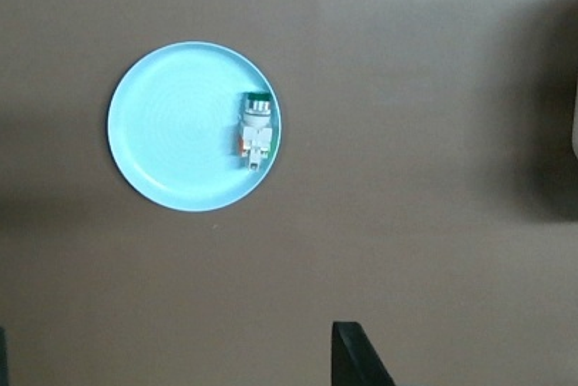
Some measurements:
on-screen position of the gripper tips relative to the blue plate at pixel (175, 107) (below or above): below
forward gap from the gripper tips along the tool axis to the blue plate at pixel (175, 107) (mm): 440
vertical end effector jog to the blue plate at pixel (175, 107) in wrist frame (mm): 47 up
